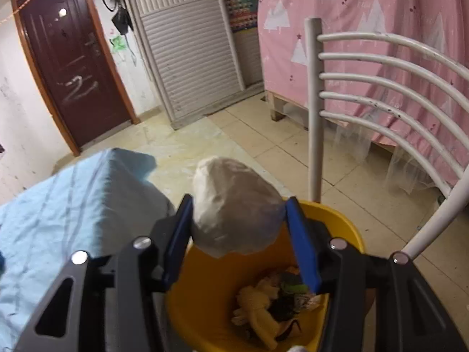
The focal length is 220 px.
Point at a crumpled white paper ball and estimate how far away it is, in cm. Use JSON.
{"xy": [236, 207], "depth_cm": 10.1}
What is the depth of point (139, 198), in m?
0.286
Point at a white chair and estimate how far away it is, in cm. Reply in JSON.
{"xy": [314, 114], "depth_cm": 40.2}
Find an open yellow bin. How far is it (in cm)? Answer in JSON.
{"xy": [207, 310], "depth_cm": 28.4}
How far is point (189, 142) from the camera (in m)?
1.706
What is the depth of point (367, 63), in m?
0.826
